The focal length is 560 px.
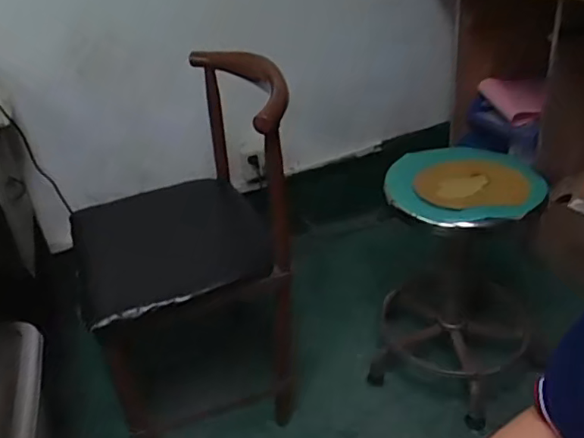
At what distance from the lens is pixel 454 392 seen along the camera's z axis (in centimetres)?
108.4

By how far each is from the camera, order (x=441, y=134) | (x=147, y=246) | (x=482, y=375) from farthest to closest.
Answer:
1. (x=441, y=134)
2. (x=147, y=246)
3. (x=482, y=375)

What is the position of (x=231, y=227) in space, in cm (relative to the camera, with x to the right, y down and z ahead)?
(-13.7, 2.0, 125.6)

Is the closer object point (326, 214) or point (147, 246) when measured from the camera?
point (147, 246)

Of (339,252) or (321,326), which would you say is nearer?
(321,326)

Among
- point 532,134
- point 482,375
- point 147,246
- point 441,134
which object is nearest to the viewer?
point 482,375

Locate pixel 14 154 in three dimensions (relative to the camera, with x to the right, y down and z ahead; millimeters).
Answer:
(-537, -125, 1058)

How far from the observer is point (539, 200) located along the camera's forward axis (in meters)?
0.945

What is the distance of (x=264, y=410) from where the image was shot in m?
1.084

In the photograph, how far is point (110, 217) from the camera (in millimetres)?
1130

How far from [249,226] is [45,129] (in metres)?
0.498

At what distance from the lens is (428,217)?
947 millimetres

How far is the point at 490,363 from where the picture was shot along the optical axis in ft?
3.488

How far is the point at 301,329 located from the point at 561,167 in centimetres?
71.5

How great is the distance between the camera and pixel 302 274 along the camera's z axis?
4.562 feet

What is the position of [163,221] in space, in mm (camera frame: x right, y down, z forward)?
(-275, 6, 1184)

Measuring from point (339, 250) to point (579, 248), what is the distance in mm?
542

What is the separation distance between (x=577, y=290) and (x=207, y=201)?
84.4 cm

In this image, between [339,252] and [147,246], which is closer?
[147,246]

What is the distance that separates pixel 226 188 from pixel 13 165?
42.2 centimetres

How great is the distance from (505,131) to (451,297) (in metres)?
0.450

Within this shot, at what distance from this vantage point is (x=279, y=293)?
91.7cm

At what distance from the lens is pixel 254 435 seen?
1.052 meters
